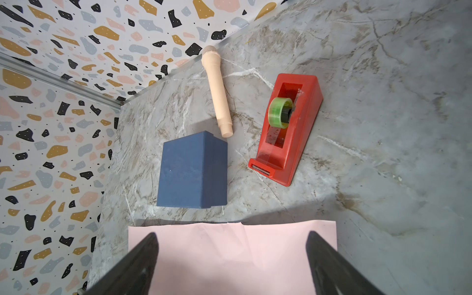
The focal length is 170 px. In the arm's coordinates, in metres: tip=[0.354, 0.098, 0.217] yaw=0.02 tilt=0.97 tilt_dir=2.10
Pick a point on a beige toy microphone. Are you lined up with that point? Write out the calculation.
Beige toy microphone: pixel (210, 56)
Going straight down, the gripper lands at: (307, 219)
Gap right in the picture ≈ -0.160 m
Gap up in the picture ≈ 0.340 m
Picture right, in the arm's axes = (cos(yaw), sin(yaw)) = (cos(0.02), sin(0.02)) = (1.000, 0.020)
Picture up, in the arm's axes = (-sin(yaw), cos(yaw)) = (-0.020, 1.000)
Move = gap right * picture right + gap up * picture up = -0.160 * (1.000, 0.020) + 0.340 * (-0.020, 1.000) = (-0.167, 0.337) m
Target = tip + move = (0.354, 0.098) + (-0.167, 0.337) = (0.187, 0.435) m
Length of the move = sqrt((-0.167)^2 + 0.337^2) = 0.376 m
Lined up (within 0.02 m)? 0.376 >= 0.02, so no
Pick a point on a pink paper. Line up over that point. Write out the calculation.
Pink paper: pixel (223, 258)
Going straight down, the gripper lands at: (307, 219)
Gap right in the picture ≈ -0.158 m
Gap up in the picture ≈ -0.070 m
Picture right, in the arm's axes = (cos(yaw), sin(yaw)) = (cos(0.02), sin(0.02)) = (1.000, 0.020)
Picture up, in the arm's axes = (-sin(yaw), cos(yaw)) = (-0.020, 1.000)
Move = gap right * picture right + gap up * picture up = -0.158 * (1.000, 0.020) + (-0.070) * (-0.020, 1.000) = (-0.157, -0.073) m
Target = tip + move = (0.354, 0.098) + (-0.157, -0.073) = (0.197, 0.025) m
Length of the move = sqrt((-0.157)^2 + (-0.073)^2) = 0.173 m
Already lined up (within 0.02 m)? 0.173 >= 0.02, so no
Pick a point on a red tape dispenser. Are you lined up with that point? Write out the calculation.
Red tape dispenser: pixel (295, 100)
Going straight down, the gripper lands at: (307, 219)
Gap right in the picture ≈ 0.021 m, ignoring height (the point only appears left of the landing spot because of the viewpoint)
Gap up in the picture ≈ 0.146 m
Picture right, in the arm's axes = (cos(yaw), sin(yaw)) = (cos(0.02), sin(0.02)) = (1.000, 0.020)
Picture up, in the arm's axes = (-sin(yaw), cos(yaw)) = (-0.020, 1.000)
Move = gap right * picture right + gap up * picture up = 0.021 * (1.000, 0.020) + 0.146 * (-0.020, 1.000) = (0.018, 0.146) m
Target = tip + move = (0.354, 0.098) + (0.018, 0.146) = (0.372, 0.244) m
Length of the move = sqrt(0.018^2 + 0.146^2) = 0.147 m
Lined up (within 0.02 m)? 0.147 >= 0.02, so no
